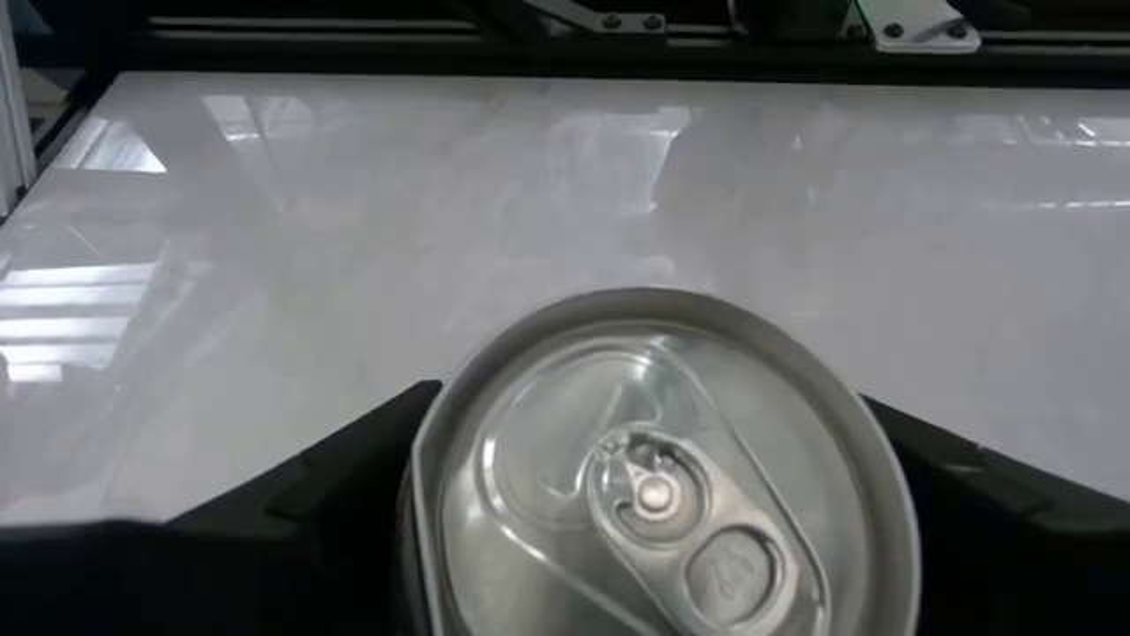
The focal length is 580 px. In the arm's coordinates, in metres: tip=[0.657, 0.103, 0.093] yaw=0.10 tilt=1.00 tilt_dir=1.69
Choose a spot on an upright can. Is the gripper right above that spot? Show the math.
Upright can: at (657, 486)
Going straight down, the gripper lands at: (618, 416)
Gap right in the picture ≈ 0.001 m
Gap up in the picture ≈ -0.025 m
Picture right, in the arm's axes = (cos(yaw), sin(yaw)) = (cos(0.10), sin(0.10)) = (0.995, 0.100)
Picture up, in the arm's axes = (-sin(yaw), cos(yaw)) = (-0.100, 0.995)
Move = gap right × picture right + gap up × picture up = 0.001 × (0.995, 0.100) + (-0.025) × (-0.100, 0.995) = (0.003, -0.025) m
New position = tip + move = (0.657, 0.103) + (0.003, -0.025) = (0.660, 0.078) m
Distance to move = √(0.003² + (-0.025)²) = 0.025 m
Lined up (within 0.02 m)? 0.025 ≥ 0.02, so no
